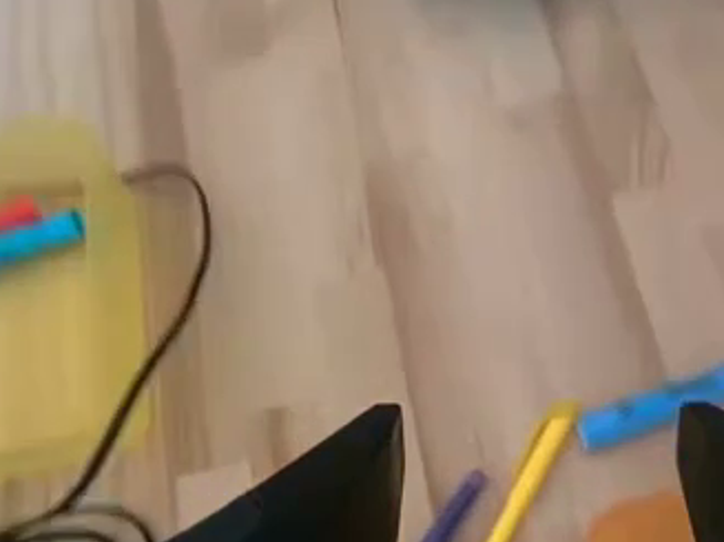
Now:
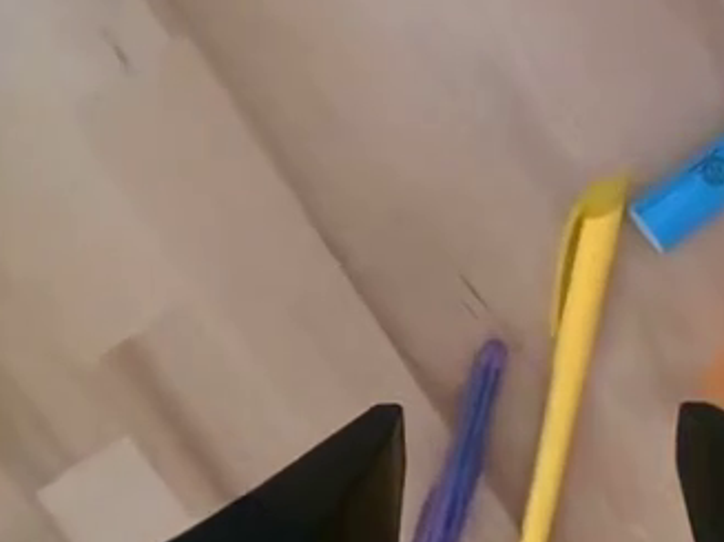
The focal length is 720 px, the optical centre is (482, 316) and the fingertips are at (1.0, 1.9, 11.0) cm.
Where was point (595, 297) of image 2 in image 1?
[544, 464]
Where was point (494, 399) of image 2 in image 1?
[466, 510]
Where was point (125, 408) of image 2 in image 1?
[255, 445]
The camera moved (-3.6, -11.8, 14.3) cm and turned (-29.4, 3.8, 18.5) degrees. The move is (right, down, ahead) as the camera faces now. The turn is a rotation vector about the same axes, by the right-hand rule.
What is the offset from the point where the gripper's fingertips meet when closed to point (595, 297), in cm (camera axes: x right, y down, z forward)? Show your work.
In image 1: (544, 464)
Lens distortion: small
Corrected for the turn = (544, 464) rotated by (29.4, -3.8, -18.5) degrees = (480, 71)
Parallax in y = 71 − 297 = -226 px
Pixels from centre = 71 − 316 = -245 px
Depth = (focal length × move down − pixels from centre × move ahead) / parallax = (720 × (-11.8) − (-245) × 14.3) / (-226) = (-8496 − (-3503.5)) / (-226) = -4992.5 / (-226) = 22.1 cm
Right of the camera = (x − centre x) × depth / focal length = (595 − 482) × 22.1 / 720 = 3.5 cm
Down from the camera = (y − centre y) × depth / focal length = (297 − 316) × 22.1 / 720 = -0.6 cm
From the fingertips = (right, down, depth) − fingertips = (3.5, -0.6, 22.1) − (1.0, 1.9, 11.0) = (2.5, -2.5, 11.1) cm
Between the fingers? no
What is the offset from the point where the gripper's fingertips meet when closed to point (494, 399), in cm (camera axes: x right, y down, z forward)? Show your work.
In image 1: (466, 510)
Lens distortion: small
Corrected for the turn = (466, 510) rotated by (29.4, -3.8, -18.5) degrees = (420, 142)
Parallax in y = 142 − 399 = -257 px
Pixels from centre = 142 − 316 = -174 px
Depth = (focal length × move down − pixels from centre × move ahead) / parallax = (720 × (-11.8) − (-174) × 14.3) / (-257) = (-8496 − (-2488.2)) / (-257) = -6007.8 / (-257) = 23.4 cm
Right of the camera = (x − centre x) × depth / focal length = (494 − 482) × 23.4 / 720 = 0.4 cm
Down from the camera = (y − centre y) × depth / focal length = (399 − 316) × 23.4 / 720 = 2.7 cm
From the fingertips = (right, down, depth) − fingertips = (0.4, 2.7, 23.4) − (1.0, 1.9, 11.0) = (-0.6, 0.8, 12.4) cm
Between the fingers? no
